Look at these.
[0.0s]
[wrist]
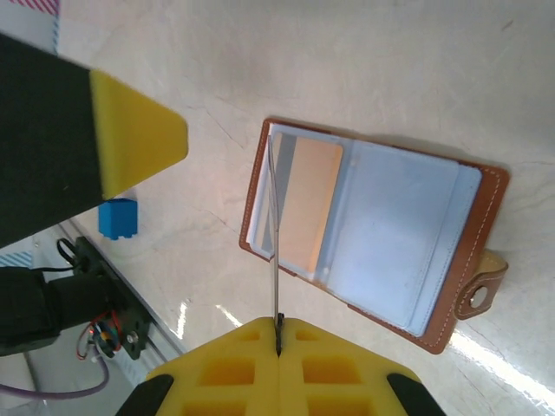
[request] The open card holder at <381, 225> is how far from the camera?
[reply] 19.3 cm
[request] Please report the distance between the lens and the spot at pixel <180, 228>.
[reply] 33.9 cm
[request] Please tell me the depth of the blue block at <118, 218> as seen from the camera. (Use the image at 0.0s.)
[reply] 37.9 cm
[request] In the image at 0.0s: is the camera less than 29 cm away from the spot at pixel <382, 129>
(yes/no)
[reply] yes
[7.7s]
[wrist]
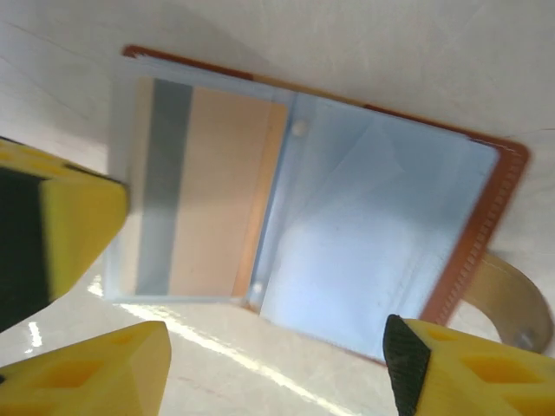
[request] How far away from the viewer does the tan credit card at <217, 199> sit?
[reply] 13.6 cm
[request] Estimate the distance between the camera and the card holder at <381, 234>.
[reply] 12.8 cm
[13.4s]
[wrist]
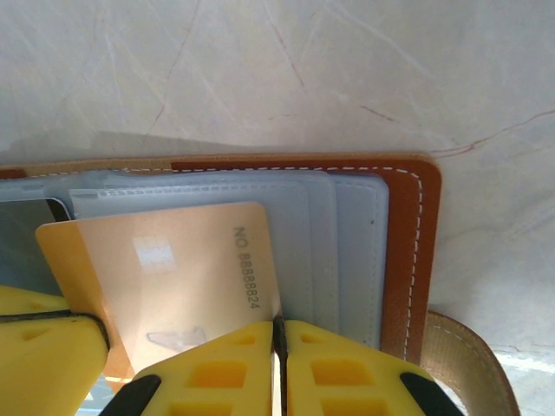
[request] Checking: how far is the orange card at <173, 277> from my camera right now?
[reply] 8.4 cm
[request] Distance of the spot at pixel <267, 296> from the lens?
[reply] 8.4 cm
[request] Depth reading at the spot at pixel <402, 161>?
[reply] 6.6 cm
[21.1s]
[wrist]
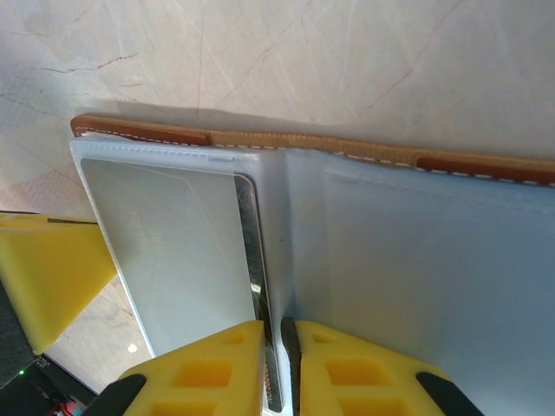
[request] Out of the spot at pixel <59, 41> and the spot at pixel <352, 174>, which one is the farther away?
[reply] the spot at pixel <59, 41>
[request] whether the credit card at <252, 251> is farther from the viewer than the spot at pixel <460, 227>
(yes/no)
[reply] yes
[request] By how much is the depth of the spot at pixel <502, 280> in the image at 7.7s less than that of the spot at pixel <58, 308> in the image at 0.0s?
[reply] 25.5 cm
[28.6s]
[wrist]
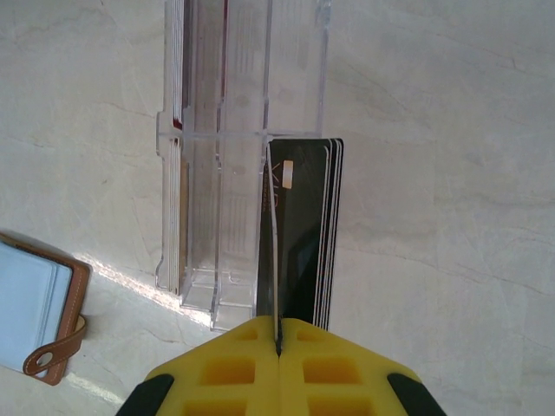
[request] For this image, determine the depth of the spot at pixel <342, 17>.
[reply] 21.3 cm
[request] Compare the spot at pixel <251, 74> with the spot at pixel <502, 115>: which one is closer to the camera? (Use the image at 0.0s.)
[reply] the spot at pixel <502, 115>
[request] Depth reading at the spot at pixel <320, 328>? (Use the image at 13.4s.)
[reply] 8.7 cm
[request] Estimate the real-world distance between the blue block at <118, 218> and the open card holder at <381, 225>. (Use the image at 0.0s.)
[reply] 29.9 cm
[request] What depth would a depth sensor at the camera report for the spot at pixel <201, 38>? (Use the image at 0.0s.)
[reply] 29.4 cm
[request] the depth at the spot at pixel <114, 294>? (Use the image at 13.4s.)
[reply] 8.7 cm
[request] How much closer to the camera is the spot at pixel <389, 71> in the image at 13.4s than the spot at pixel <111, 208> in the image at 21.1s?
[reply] 3.8 cm
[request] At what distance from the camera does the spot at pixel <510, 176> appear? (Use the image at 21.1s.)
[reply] 5.2 cm
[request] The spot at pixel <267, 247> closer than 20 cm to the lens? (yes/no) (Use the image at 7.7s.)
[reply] yes
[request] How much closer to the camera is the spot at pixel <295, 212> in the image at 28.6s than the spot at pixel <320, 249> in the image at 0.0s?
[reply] 9.3 cm
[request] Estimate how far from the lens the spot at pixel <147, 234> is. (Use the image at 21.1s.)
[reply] 9.8 cm
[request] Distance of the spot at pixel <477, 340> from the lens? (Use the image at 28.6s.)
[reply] 23.4 cm
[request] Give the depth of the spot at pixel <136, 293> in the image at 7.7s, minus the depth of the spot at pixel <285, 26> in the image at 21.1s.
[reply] 8.1 cm
